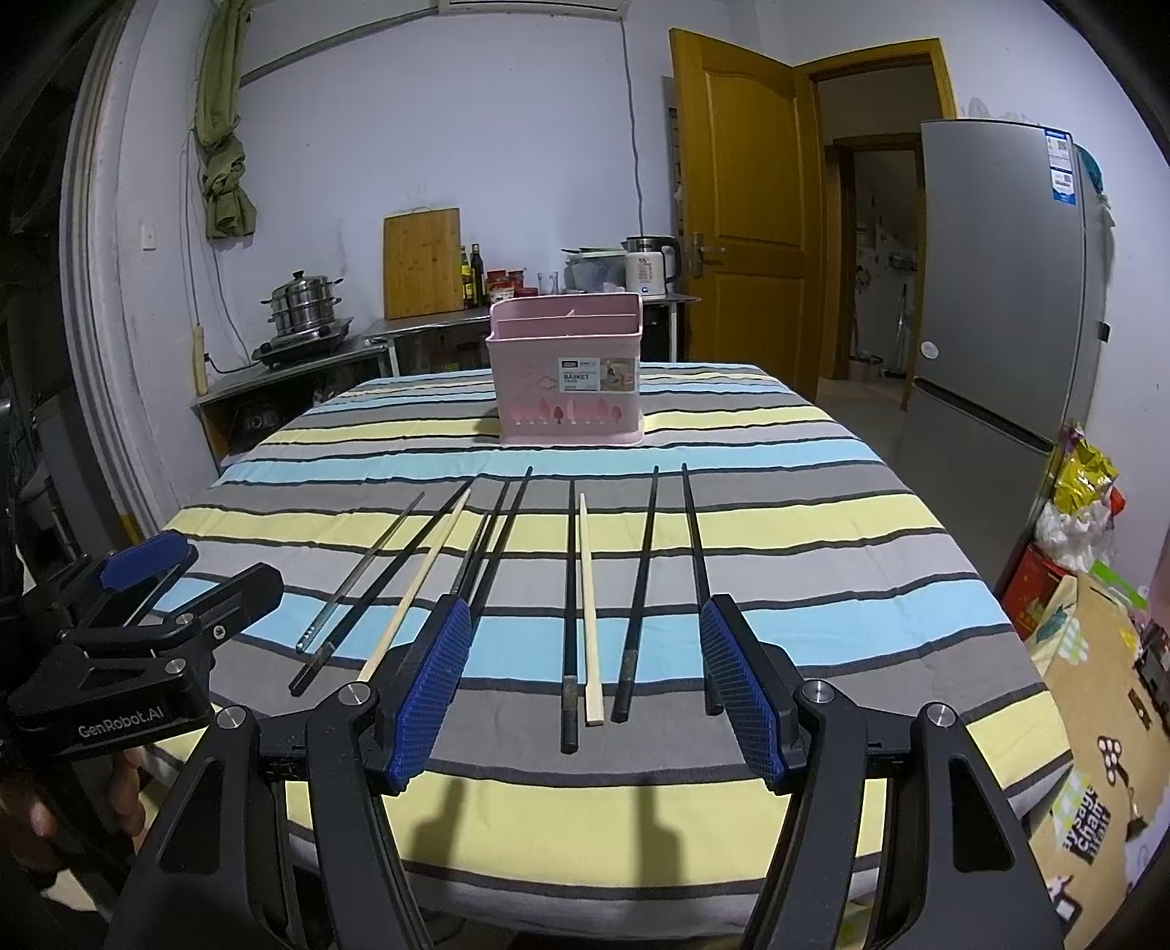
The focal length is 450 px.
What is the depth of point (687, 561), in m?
0.272
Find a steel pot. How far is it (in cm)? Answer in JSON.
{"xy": [302, 305], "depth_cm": 121.0}
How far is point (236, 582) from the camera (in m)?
0.120
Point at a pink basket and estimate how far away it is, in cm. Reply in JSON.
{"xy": [567, 357], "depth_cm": 39.7}
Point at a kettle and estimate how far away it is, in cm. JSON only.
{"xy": [648, 278], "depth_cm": 145.1}
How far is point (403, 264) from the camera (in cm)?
151.5
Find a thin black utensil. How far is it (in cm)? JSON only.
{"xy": [631, 647], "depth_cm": 21.8}
